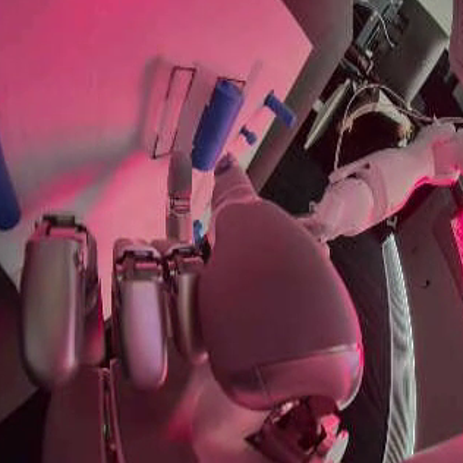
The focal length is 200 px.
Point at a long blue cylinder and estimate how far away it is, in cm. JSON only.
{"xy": [217, 120], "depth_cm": 13.8}
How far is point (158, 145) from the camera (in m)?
0.130
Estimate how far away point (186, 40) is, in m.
0.102
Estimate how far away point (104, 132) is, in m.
0.101
